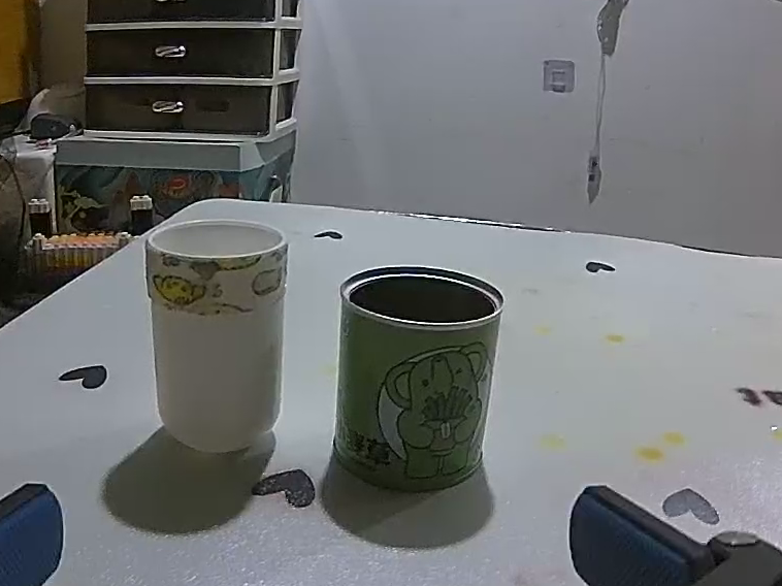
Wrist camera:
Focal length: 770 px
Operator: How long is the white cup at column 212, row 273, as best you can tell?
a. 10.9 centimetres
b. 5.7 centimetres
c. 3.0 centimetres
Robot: a. 10.9 centimetres
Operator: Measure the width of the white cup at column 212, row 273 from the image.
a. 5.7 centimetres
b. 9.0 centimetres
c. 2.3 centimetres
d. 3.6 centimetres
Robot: a. 5.7 centimetres
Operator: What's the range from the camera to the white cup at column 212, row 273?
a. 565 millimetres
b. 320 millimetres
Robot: b. 320 millimetres
